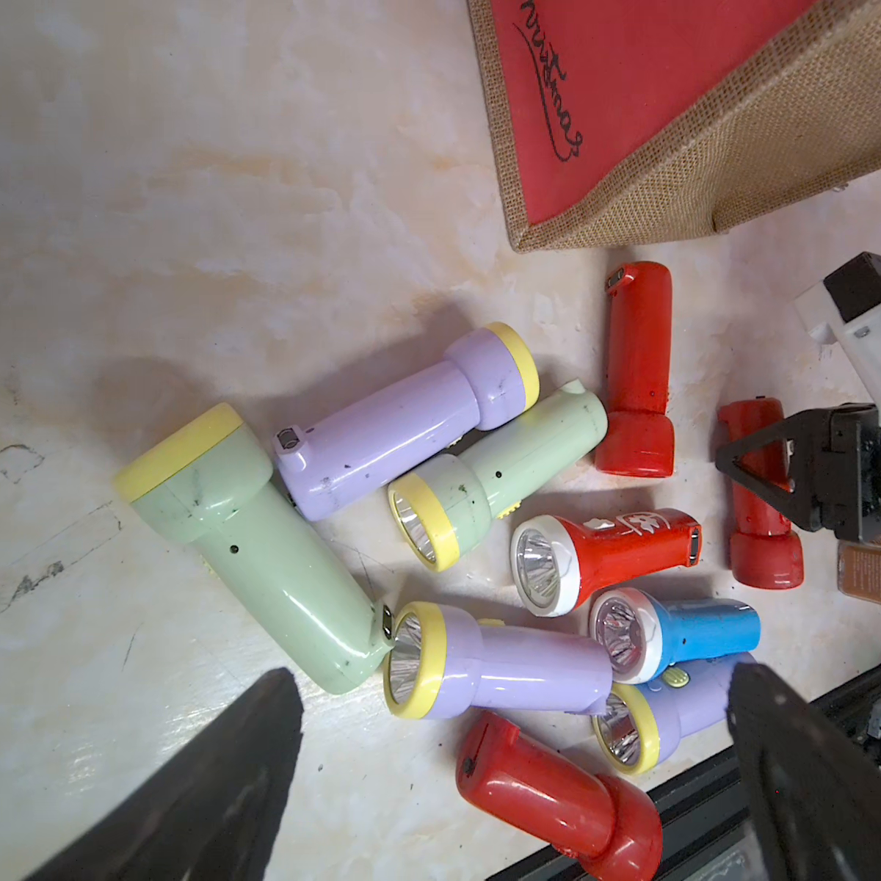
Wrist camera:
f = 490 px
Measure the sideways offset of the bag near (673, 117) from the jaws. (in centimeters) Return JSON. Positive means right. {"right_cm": 6.3}
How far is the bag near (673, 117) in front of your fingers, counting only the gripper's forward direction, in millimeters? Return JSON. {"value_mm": 158}
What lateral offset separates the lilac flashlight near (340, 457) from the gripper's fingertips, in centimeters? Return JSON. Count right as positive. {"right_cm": -7.0}
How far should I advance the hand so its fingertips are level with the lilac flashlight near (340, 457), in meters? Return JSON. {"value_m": 0.112}
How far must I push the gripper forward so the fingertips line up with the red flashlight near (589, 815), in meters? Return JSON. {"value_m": 0.081}
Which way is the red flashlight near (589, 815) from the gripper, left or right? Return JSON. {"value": "right"}
